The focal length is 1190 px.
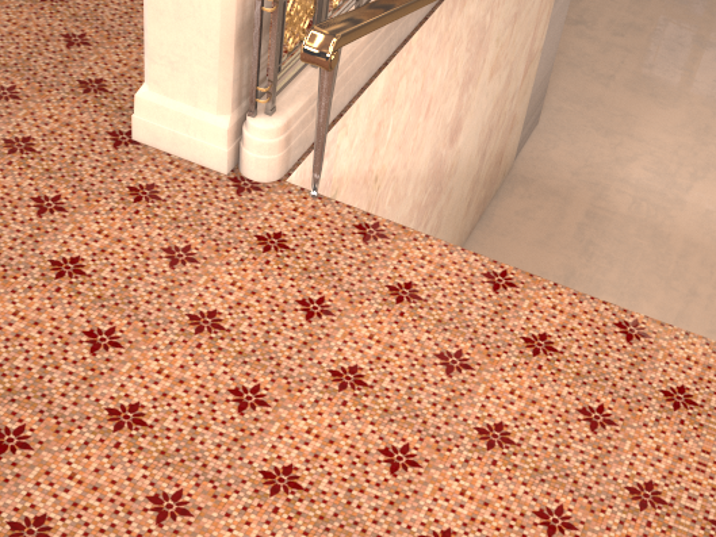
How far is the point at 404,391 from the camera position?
4.26 metres

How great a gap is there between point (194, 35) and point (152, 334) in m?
1.23

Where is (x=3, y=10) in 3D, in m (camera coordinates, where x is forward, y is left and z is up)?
(5.85, 1.62, 1.18)

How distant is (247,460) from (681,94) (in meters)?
9.32

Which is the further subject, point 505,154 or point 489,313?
point 505,154

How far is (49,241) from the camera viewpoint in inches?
183

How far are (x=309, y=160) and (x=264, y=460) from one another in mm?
1770

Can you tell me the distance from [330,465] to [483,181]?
5954 millimetres

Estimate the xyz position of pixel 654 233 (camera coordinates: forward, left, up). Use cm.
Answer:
(1028, -257, 31)

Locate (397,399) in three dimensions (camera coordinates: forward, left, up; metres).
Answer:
(4.23, -0.14, -0.47)

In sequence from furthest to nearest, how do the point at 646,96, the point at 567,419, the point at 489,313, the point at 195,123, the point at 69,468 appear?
the point at 646,96 > the point at 195,123 > the point at 489,313 > the point at 567,419 > the point at 69,468

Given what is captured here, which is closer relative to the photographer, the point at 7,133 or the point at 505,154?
the point at 7,133

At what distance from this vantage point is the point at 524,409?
4264mm

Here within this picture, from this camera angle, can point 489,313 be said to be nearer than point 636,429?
No

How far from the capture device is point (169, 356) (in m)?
4.26

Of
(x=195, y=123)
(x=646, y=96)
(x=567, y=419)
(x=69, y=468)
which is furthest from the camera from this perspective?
(x=646, y=96)

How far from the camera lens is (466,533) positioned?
3796 mm

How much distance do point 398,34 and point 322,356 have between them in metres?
2.25

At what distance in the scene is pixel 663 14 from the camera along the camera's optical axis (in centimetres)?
1343

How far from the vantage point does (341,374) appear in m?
4.29

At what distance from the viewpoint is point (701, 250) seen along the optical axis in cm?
1018

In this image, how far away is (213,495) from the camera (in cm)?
380

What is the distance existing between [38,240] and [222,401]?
1.06 m
